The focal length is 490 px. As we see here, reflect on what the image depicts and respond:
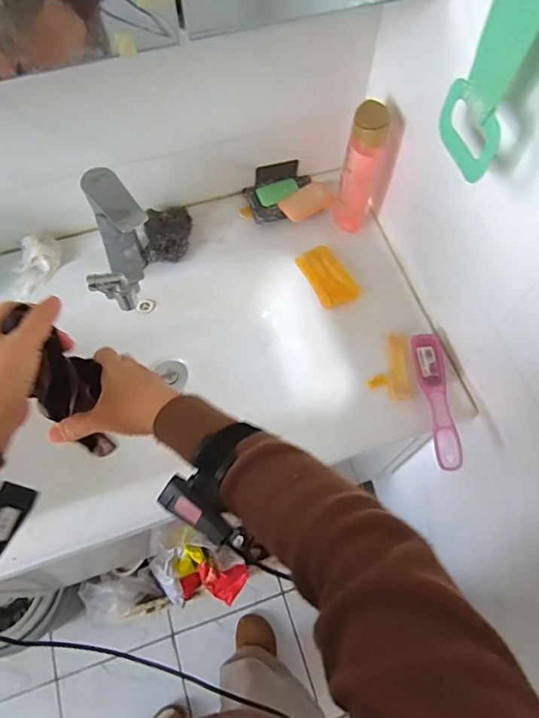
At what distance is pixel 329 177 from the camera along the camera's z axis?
0.84 meters

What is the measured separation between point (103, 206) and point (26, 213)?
0.20 meters

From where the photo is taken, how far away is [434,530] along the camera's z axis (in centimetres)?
98.0

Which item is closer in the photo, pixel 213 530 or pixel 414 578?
pixel 414 578

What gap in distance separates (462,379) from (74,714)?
1262mm

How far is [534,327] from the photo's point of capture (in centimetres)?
53.0

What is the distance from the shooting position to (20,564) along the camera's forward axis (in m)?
0.60

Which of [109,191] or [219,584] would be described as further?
[219,584]

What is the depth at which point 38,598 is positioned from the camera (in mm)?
1047

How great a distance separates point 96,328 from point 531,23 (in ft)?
2.18

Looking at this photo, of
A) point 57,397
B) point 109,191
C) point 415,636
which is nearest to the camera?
point 415,636

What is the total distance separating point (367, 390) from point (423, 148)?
1.083 feet

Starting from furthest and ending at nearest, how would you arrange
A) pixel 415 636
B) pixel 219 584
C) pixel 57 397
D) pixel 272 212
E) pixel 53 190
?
pixel 219 584, pixel 272 212, pixel 53 190, pixel 57 397, pixel 415 636

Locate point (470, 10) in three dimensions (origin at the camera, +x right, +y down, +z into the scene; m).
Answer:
(0.201, -0.348, 0.491)

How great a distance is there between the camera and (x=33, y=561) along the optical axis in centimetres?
60.1

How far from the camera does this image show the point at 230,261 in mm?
816

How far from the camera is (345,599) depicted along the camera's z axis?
29.0 cm

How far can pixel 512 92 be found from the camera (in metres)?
0.46

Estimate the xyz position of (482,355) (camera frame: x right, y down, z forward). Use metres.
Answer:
(0.278, -0.004, 0.642)

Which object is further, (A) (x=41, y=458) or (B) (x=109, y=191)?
(A) (x=41, y=458)

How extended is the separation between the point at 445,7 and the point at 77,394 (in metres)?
0.55

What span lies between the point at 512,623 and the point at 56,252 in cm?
92.7

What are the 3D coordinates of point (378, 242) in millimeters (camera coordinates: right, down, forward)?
(178, -190, 803)
